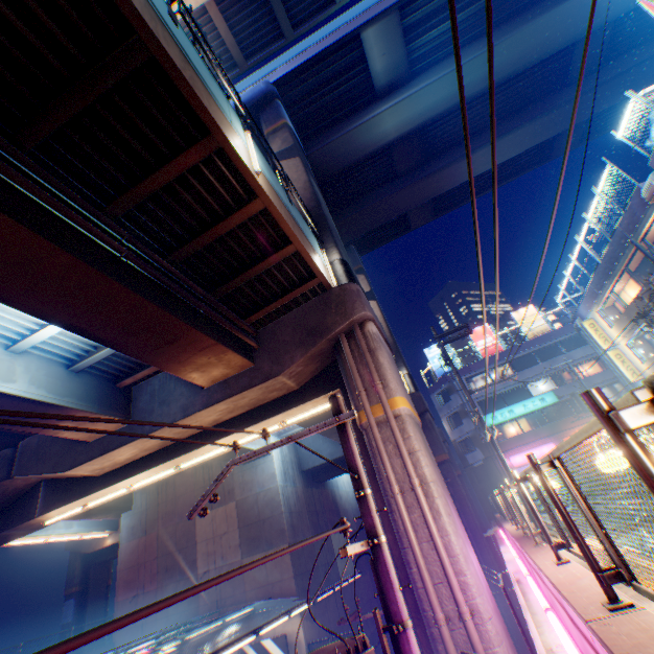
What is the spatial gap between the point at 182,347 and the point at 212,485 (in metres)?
5.46

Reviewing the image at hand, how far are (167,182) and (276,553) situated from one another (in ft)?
24.0

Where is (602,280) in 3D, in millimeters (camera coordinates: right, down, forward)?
(18867, -3193, 22898)

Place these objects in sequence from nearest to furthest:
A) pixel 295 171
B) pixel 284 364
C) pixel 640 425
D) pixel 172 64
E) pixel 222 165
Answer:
pixel 640 425 → pixel 172 64 → pixel 222 165 → pixel 284 364 → pixel 295 171

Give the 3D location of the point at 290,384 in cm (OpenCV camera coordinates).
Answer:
(-126, 201, 1165)

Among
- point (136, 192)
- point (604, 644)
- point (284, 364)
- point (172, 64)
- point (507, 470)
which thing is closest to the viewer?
point (604, 644)

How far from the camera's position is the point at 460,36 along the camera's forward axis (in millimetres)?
20983

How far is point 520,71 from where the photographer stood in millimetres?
22123

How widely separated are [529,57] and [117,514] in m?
41.1

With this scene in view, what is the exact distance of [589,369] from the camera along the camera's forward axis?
3609cm

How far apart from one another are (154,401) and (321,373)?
6.36m

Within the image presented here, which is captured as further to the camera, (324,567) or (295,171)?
(324,567)

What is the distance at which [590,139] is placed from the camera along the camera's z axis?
3020 centimetres

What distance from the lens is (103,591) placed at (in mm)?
28271

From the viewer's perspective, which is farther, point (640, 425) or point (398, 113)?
point (398, 113)

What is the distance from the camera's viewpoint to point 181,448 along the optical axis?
12880mm

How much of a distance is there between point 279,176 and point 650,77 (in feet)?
106

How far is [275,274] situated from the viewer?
10.6 metres

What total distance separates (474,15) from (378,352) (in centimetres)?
2328

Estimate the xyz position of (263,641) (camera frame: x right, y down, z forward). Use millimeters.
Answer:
(-3008, 14960, 16026)

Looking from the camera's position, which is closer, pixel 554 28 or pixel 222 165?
pixel 222 165

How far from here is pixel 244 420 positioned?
12.3 m

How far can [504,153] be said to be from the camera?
27.1 meters
